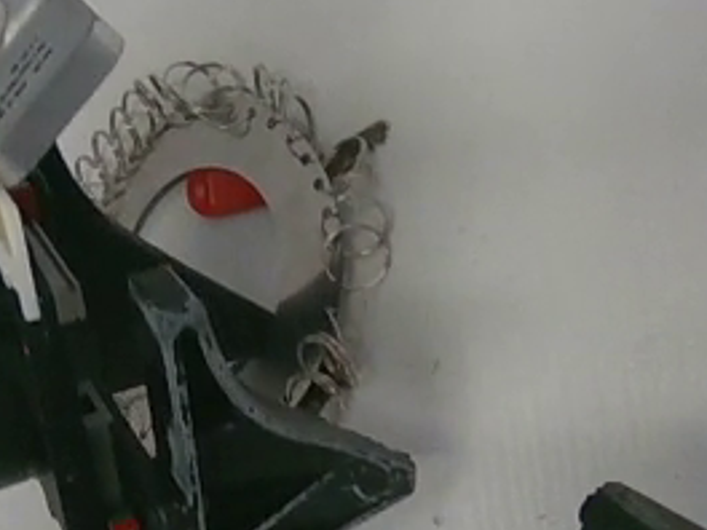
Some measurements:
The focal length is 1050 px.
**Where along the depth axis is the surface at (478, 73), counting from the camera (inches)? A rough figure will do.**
Around 14 in

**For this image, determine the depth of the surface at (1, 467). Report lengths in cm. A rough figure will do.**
Around 26 cm

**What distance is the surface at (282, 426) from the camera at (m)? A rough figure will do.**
Around 0.26 m

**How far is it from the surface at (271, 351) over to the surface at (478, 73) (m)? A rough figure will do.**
Around 0.12 m

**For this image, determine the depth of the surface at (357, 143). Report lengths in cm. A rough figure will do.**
Around 37 cm

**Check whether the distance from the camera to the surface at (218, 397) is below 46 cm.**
Yes

